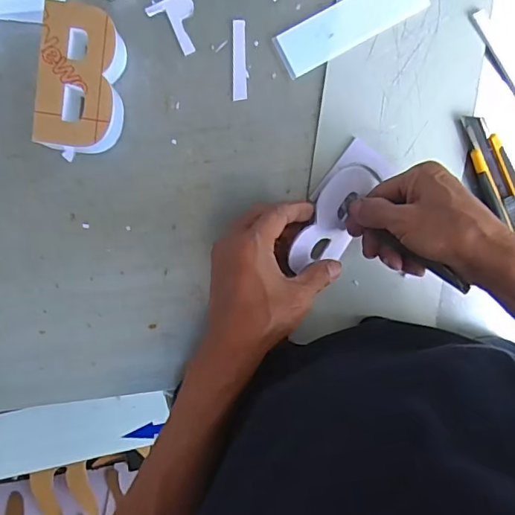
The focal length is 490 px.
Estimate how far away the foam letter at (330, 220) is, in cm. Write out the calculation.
Edges: (358, 164), (298, 273)
Physical span ≈ 11.1 cm
Span in the image = √((358 - 298)² + (273 - 164)²) = 124 px
Depth = focal length · physical span / span in the image = 490 · 11.1 / 124 = 43.9 cm
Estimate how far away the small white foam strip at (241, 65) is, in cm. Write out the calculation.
Edges: (240, 19), (241, 100)
Physical span ≈ 7.1 cm
Span in the image = √((241 - 240)² + (100 - 19)²) = 81 px
Depth = focal length · physical span / span in the image = 490 · 7.1 / 81 = 43.0 cm
